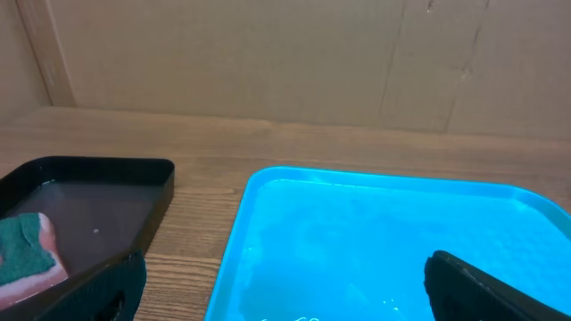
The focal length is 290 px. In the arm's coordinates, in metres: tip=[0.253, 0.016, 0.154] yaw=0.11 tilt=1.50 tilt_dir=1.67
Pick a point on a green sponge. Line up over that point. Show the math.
Green sponge: pixel (27, 261)
Going straight down, the gripper lands: below the image
Error right in the image ≈ -0.219 m
Error up in the image ≈ 0.110 m
Image right, in the arm's axes = (cos(yaw), sin(yaw)) = (cos(0.11), sin(0.11)) = (0.994, 0.110)
Image up, in the arm's axes = (-sin(yaw), cos(yaw)) = (-0.110, 0.994)
Move = error right * image right + error up * image up = -0.219 * (0.994, 0.110) + 0.110 * (-0.110, 0.994) = (-0.230, 0.085) m
Target = tip + move = (0.253, 0.016) + (-0.230, 0.085) = (0.023, 0.101) m
Distance to move = sqrt((-0.230)^2 + 0.085^2) = 0.245 m
Lined up already (within 0.02 m)? 0.245 >= 0.02, so no
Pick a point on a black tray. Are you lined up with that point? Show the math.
Black tray: pixel (102, 196)
Going straight down, the gripper lands: below the image
Error right in the image ≈ -0.223 m
Error up in the image ≈ 0.229 m
Image right, in the arm's axes = (cos(yaw), sin(yaw)) = (cos(0.11), sin(0.11)) = (0.994, 0.110)
Image up, in the arm's axes = (-sin(yaw), cos(yaw)) = (-0.110, 0.994)
Move = error right * image right + error up * image up = -0.223 * (0.994, 0.110) + 0.229 * (-0.110, 0.994) = (-0.247, 0.203) m
Target = tip + move = (0.253, 0.016) + (-0.247, 0.203) = (0.006, 0.219) m
Distance to move = sqrt((-0.247)^2 + 0.203^2) = 0.320 m
Lined up (within 0.02 m)? 0.320 >= 0.02, so no
